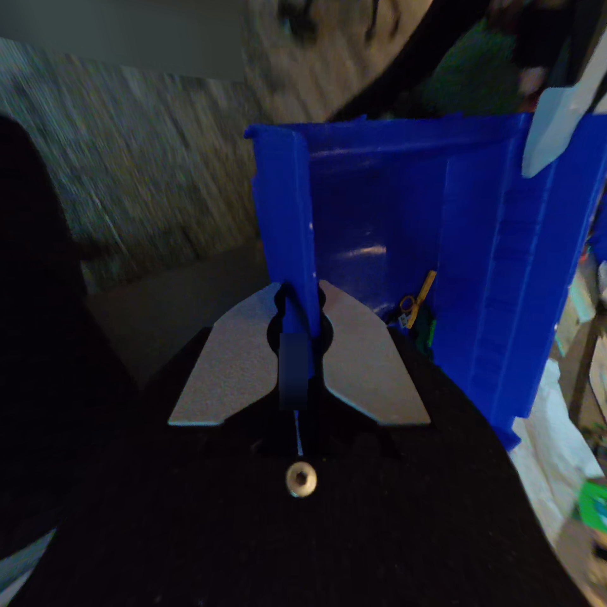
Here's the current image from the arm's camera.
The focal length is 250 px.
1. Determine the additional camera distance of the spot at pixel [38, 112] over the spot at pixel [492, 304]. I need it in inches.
20.6 in.
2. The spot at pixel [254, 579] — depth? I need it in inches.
1.5 in.
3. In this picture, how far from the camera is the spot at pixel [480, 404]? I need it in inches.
10.9 in.
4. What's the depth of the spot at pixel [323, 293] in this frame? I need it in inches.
4.5 in.
